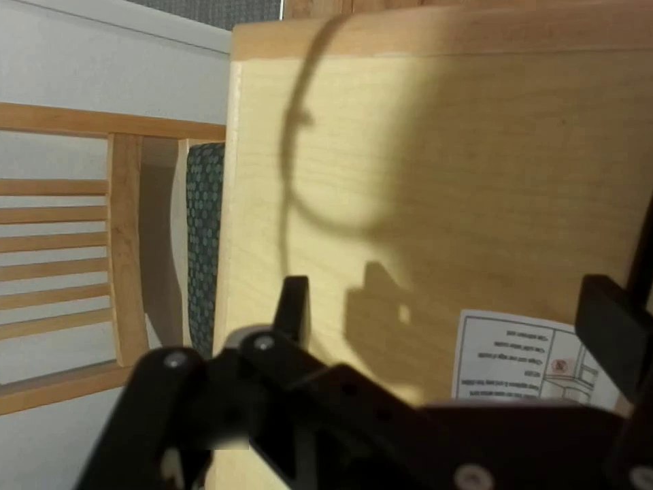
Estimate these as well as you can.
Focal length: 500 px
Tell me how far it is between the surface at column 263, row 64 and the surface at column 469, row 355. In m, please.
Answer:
0.192 meters
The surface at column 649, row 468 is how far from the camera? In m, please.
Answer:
0.068 meters
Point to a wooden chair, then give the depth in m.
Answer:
column 127, row 246, 0.890 meters
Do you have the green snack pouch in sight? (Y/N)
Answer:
N
